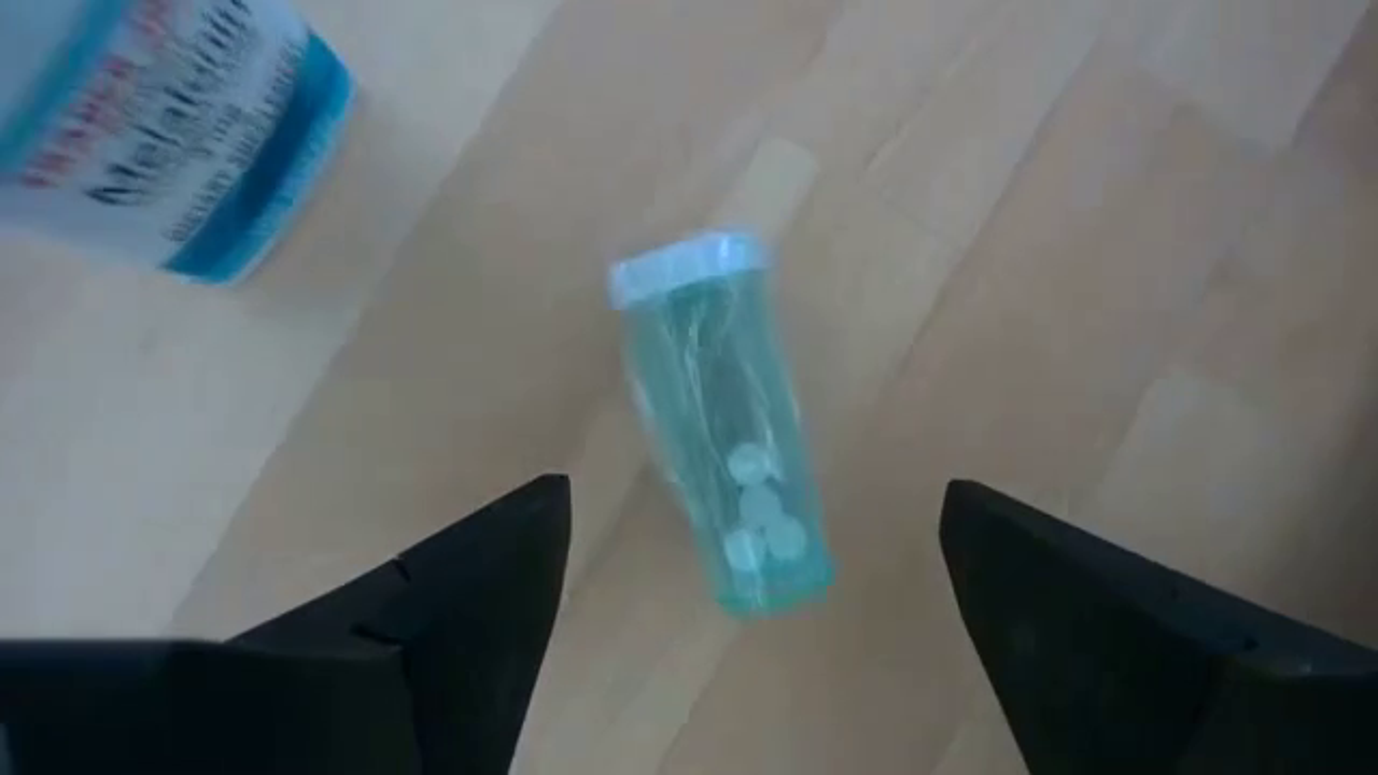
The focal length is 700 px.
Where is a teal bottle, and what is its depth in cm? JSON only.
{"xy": [718, 420], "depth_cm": 12.7}
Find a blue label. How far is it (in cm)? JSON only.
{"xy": [162, 130], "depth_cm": 8.9}
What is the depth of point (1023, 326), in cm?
13.8
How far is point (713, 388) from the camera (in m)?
0.127
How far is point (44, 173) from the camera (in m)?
0.080
